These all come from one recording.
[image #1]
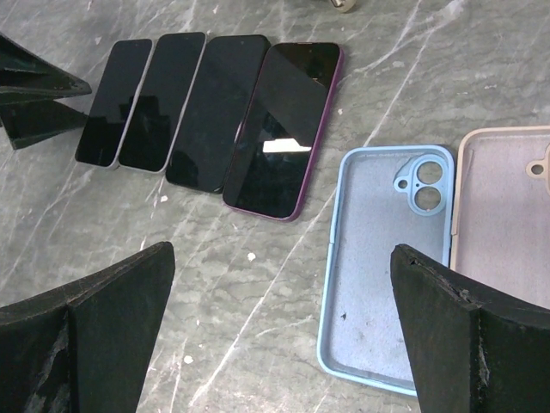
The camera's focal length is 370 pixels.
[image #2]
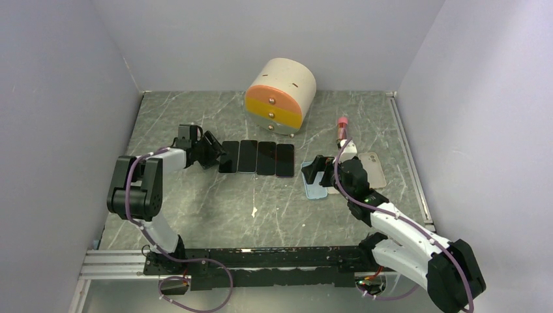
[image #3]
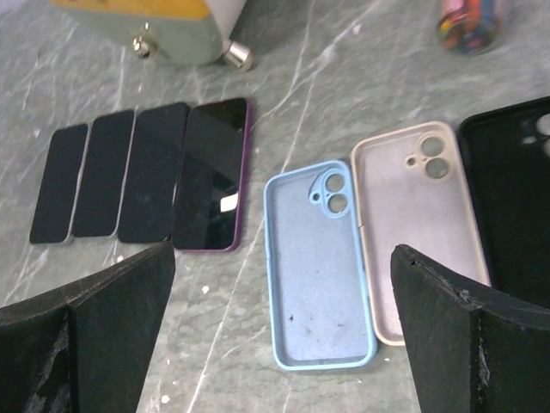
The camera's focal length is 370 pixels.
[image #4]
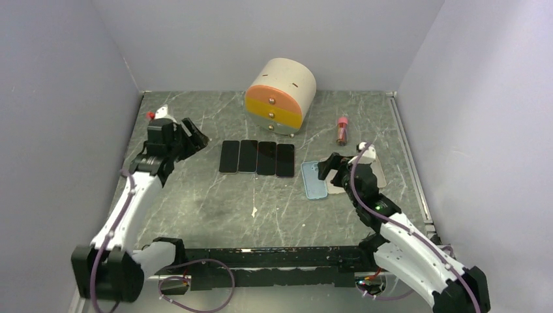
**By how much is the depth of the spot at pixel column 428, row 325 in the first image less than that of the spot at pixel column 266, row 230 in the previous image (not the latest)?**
7.9 inches

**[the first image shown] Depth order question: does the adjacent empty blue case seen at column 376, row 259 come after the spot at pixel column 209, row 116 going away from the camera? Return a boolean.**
false

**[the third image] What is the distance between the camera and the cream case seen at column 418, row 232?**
10.1 inches

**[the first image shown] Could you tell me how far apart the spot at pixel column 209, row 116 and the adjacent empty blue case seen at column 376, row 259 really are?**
7.7 inches

